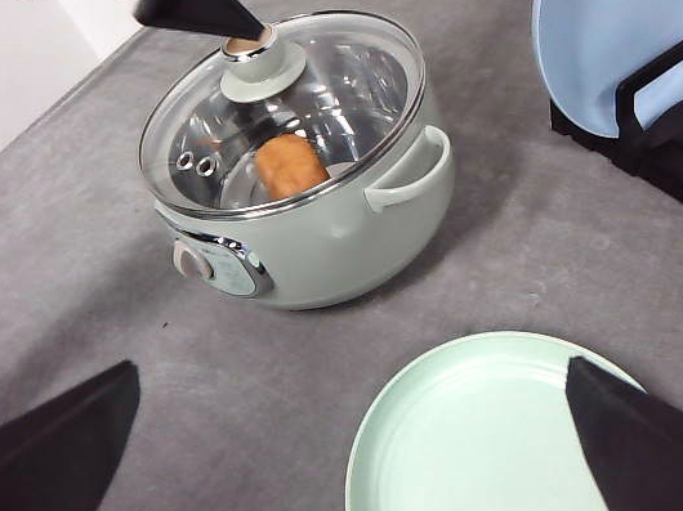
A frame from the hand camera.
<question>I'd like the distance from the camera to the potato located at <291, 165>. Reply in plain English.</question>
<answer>The distance from the camera to the potato located at <291, 165> is 0.470 metres.</answer>
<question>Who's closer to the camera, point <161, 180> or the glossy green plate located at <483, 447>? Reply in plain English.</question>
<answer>Checking point <161, 180> against the glossy green plate located at <483, 447>, the one with less depth is the glossy green plate located at <483, 447>.</answer>
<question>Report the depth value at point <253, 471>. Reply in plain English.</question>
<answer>Relative to the camera, point <253, 471> sits at a depth of 0.428 metres.</answer>
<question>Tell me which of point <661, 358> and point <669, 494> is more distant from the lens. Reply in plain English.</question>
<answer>Between point <669, 494> and point <661, 358>, the one that lies farther from the camera is point <661, 358>.</answer>
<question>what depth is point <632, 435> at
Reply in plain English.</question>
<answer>The estimated depth of point <632, 435> from the camera is 0.089 metres.</answer>
